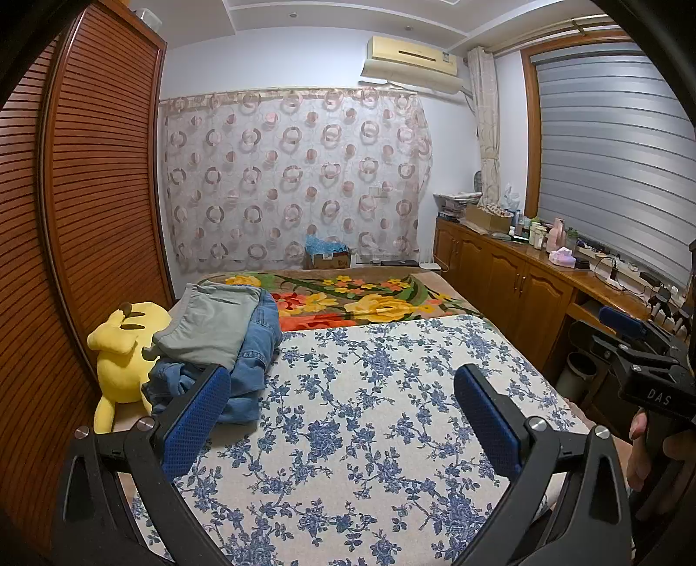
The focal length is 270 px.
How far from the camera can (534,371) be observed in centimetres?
40.8

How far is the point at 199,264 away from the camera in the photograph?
2091 millimetres

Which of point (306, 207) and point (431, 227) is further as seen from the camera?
point (431, 227)

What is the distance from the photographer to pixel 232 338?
340mm

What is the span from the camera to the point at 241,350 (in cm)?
34.4

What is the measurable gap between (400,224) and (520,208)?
1.05 meters

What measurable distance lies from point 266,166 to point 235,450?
6.709 feet

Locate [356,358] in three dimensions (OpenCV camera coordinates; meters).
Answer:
(0.027, 0.118, 0.477)

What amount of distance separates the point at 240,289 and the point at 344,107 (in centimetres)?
198.9

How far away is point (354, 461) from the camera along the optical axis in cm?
28.5

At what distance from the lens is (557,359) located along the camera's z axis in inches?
46.42

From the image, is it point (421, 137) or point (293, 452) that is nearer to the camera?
point (293, 452)

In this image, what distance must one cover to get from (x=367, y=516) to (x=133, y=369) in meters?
0.60

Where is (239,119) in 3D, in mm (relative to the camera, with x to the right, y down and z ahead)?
(-803, -1361, 1681)

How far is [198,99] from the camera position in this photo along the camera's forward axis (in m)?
1.53

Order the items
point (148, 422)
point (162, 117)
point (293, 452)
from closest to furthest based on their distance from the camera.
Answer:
1. point (148, 422)
2. point (293, 452)
3. point (162, 117)

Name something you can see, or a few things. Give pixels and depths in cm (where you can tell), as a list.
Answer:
- circle-patterned curtain [296,173]: 195.5 cm
- yellow plush toy [123,348]: 48.1 cm
- floral blanket [370,300]: 128.7 cm
- blue-flowered cloth [370,418]: 34.9 cm
- slatted wardrobe [87,218]
- cardboard box [328,258]: 200.5 cm

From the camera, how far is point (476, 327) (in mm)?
567
